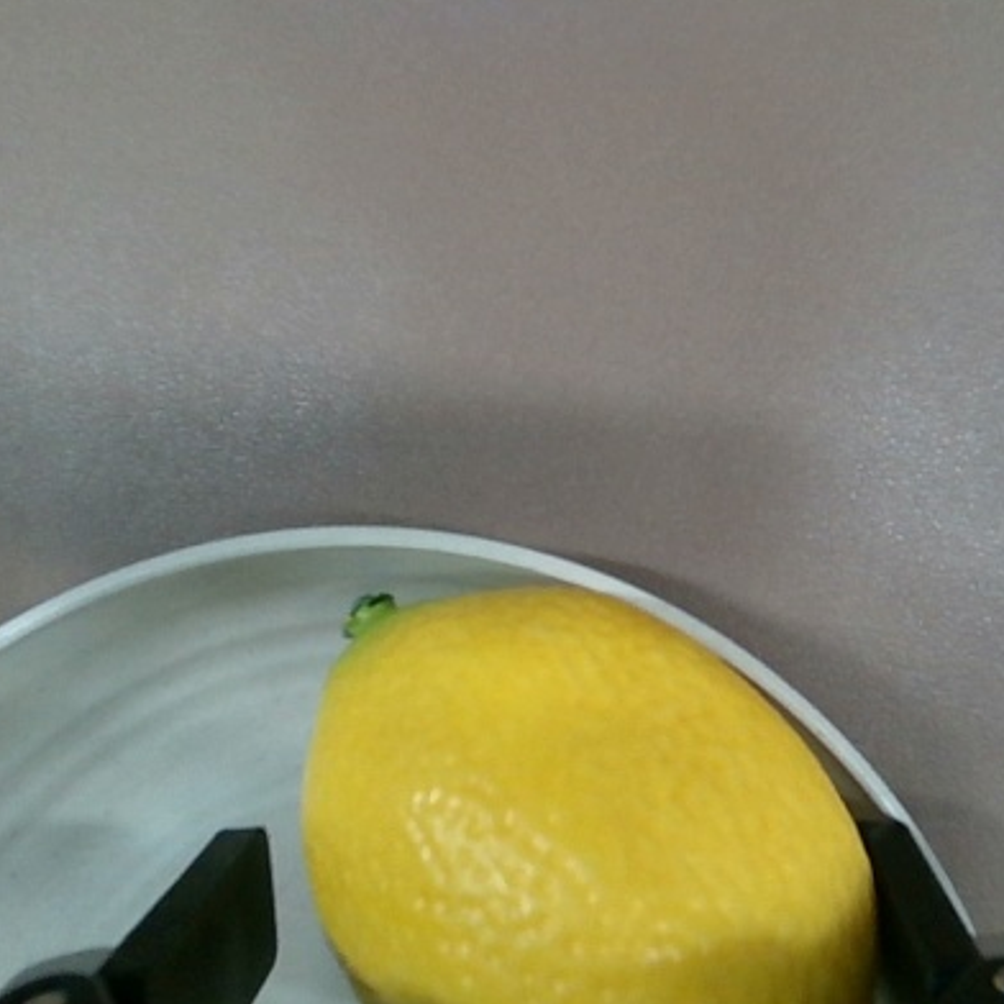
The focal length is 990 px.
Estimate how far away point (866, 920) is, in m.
0.127
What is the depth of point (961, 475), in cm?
16.7
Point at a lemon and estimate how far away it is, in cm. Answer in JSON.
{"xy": [587, 869], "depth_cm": 11.4}
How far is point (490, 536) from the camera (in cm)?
17.3
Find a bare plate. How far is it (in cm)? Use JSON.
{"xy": [6, 818], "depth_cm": 15.8}
